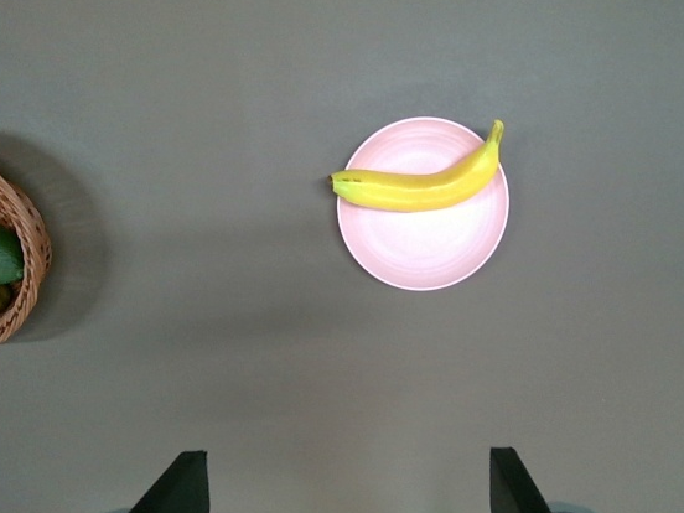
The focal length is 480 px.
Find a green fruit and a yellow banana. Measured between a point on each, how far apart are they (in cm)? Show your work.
Green fruit: at (1, 250), depth: about 49.4 cm
Yellow banana: at (387, 191), depth: about 51.7 cm
Gap across the image: about 40.7 cm
Depth gap = 51.7 - 49.4 = 2.3 cm
Total distance = sqrt(gap across the image^2 + depth gap^2) = sqrt(40.7^2 + 2.3^2) = 40.8 cm
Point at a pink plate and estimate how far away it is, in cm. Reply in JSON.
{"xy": [420, 250], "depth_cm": 58.2}
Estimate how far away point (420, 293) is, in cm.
60.1
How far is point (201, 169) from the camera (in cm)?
55.2
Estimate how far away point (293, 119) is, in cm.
54.4
